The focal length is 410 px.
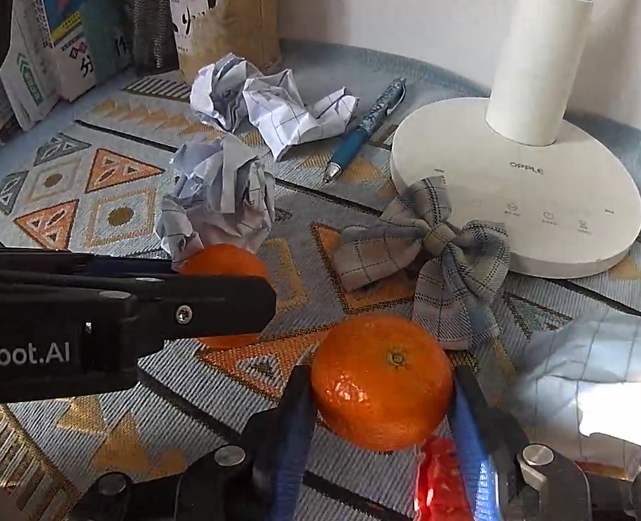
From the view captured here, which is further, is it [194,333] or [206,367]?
[206,367]

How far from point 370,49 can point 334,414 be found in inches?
12.38

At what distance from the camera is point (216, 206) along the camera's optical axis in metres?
0.152

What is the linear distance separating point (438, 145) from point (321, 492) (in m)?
0.187

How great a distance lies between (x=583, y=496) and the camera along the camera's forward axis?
5.4 cm

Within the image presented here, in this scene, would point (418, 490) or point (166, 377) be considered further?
point (166, 377)

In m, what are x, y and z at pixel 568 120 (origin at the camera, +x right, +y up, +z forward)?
(0.183, 0.109, 0.253)

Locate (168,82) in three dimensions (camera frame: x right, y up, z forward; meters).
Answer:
(-0.150, 0.169, 0.346)

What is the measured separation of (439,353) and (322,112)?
0.625 feet

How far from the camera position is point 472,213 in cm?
18.2

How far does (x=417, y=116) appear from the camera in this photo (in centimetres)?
24.2

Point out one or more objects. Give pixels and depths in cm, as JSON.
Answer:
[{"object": "plaid bow", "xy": [433, 261], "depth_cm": 16.7}, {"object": "blue pen", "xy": [367, 129], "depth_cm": 24.8}, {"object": "red snack packet", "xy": [439, 519], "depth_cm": 9.9}]

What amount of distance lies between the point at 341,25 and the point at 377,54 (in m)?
0.043

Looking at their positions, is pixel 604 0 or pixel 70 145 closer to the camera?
pixel 604 0

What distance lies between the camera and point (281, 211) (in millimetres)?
214

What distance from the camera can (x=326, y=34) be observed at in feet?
1.081

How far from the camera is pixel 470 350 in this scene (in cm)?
15.4

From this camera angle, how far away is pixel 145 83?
1.154 ft
